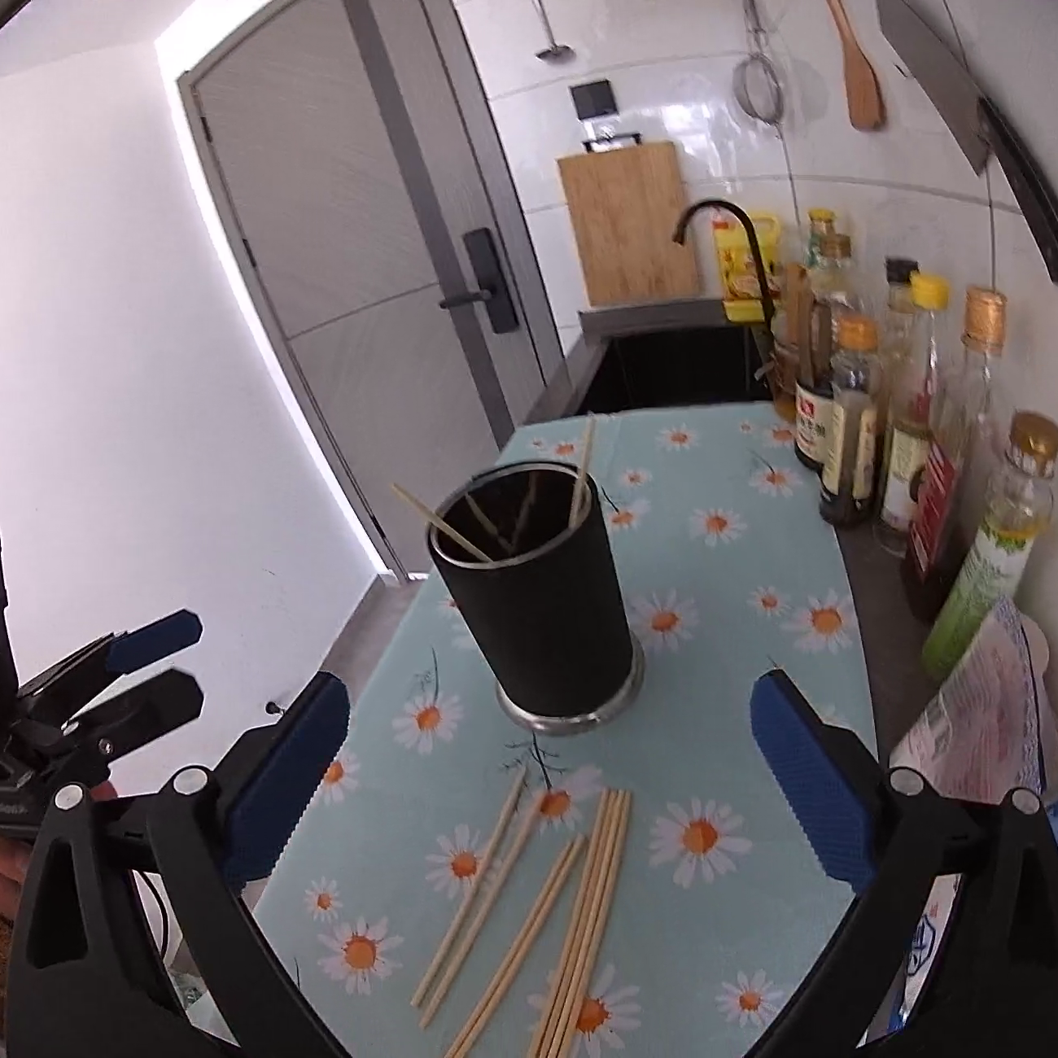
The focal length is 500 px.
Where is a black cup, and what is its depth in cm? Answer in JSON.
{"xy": [544, 608], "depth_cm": 28.0}
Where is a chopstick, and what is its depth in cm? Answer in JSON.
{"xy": [509, 806], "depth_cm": 31.0}
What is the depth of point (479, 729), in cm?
37.0
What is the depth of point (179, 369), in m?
1.100
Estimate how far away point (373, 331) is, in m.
1.286
